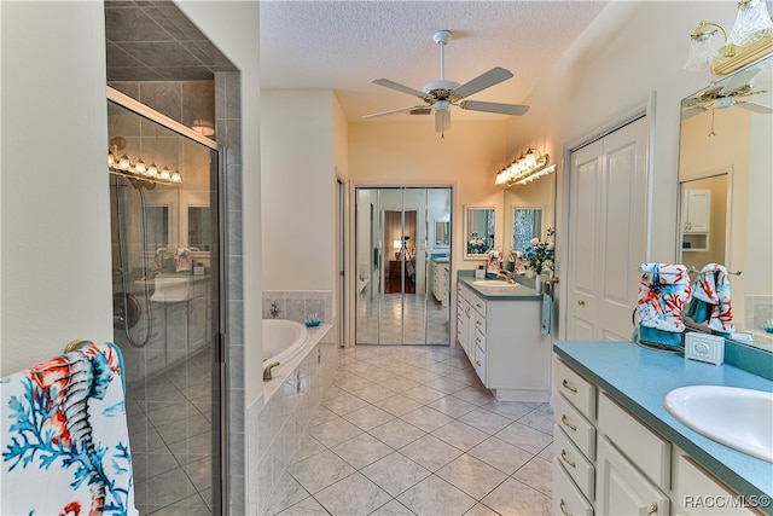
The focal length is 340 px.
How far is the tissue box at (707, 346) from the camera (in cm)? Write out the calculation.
Opposite edges: (684, 348), (724, 348)
Real size ≈ 15.3 cm
Size in the image = 724 - 684 = 40 px
Distance from the camera = focal length × real size / size in the image = 340 × 15.3 / 40 = 130.1 cm
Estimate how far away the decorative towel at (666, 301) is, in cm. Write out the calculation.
Opposite edges: (668, 263), (658, 347)
Real size ≈ 35.3 cm
Size in the image = √((668 - 658)² + (347 - 263)²) = 85 px
Distance from the camera = focal length × real size / size in the image = 340 × 35.3 / 85 = 141.2 cm
